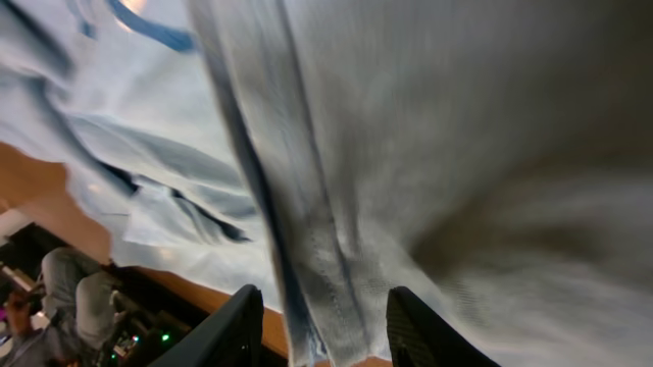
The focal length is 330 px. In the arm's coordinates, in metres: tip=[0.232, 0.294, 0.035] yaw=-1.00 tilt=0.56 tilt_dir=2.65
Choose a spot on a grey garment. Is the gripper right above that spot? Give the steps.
Grey garment: pixel (447, 116)
Where the gripper would land: (355, 251)
Gap right in the image ≈ 0.016 m
Gap up in the image ≈ 0.049 m
Image right, in the arm's axes = (cos(yaw), sin(yaw)) = (cos(-1.00), sin(-1.00)) = (0.540, -0.841)
Image up, in the arm's axes = (-sin(yaw), cos(yaw)) = (0.841, 0.540)
Move = gap right × image right + gap up × image up = 0.016 × (0.540, -0.841) + 0.049 × (0.841, 0.540) = (0.050, 0.013) m
Goal = tip + move = (0.232, 0.294) + (0.050, 0.013) = (0.282, 0.307) m
Distance to move = √(0.050² + 0.013²) = 0.052 m
Lined up (within 0.02 m)? 0.052 ≥ 0.02, so no
